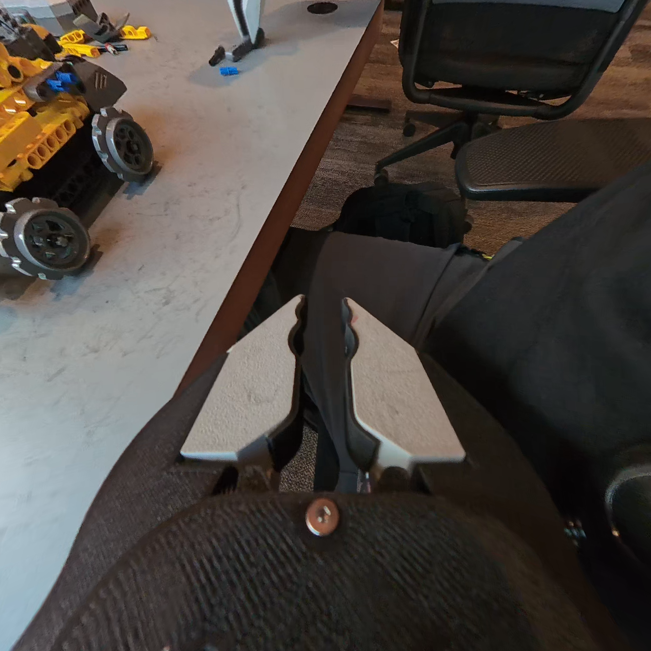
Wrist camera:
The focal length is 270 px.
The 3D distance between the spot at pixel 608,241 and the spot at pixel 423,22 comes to 95.7 centimeters.
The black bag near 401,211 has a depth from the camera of 49.4 centimeters.
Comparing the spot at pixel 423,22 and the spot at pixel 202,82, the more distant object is the spot at pixel 423,22.
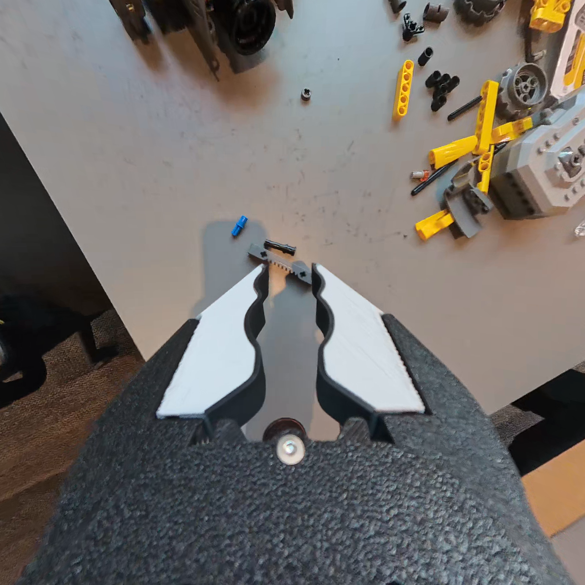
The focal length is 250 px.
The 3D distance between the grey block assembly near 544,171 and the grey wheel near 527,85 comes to 7.8 centimeters.
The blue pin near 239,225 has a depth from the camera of 17.6 centimeters.
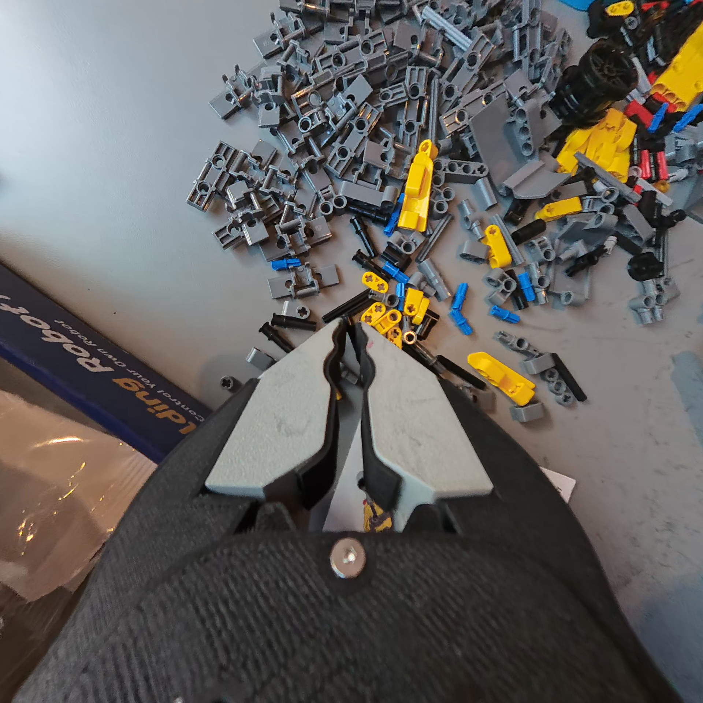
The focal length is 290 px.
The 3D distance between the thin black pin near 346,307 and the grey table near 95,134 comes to 16.6 centimeters.
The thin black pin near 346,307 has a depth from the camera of 16.1 centimeters.
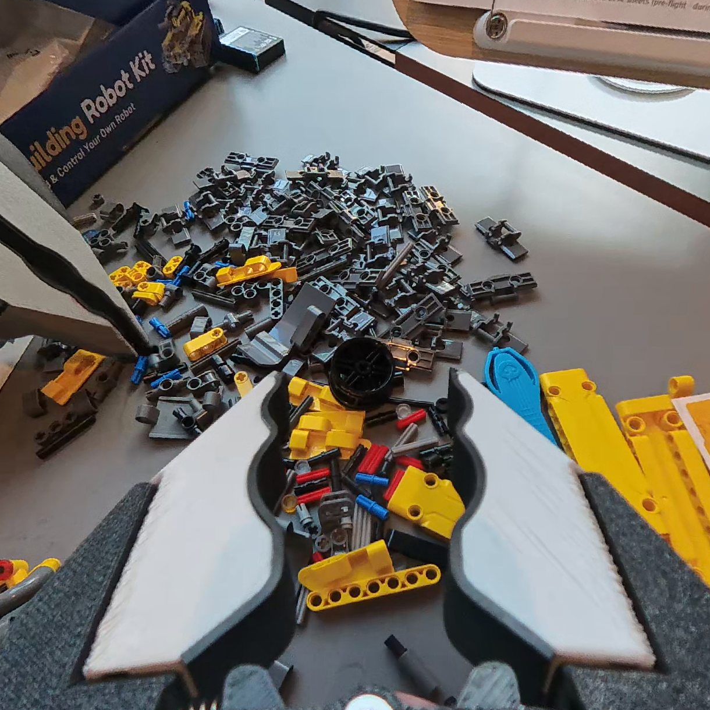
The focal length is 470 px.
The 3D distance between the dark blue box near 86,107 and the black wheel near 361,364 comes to 27.6 centimeters.
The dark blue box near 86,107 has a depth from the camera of 35.0 centimeters.
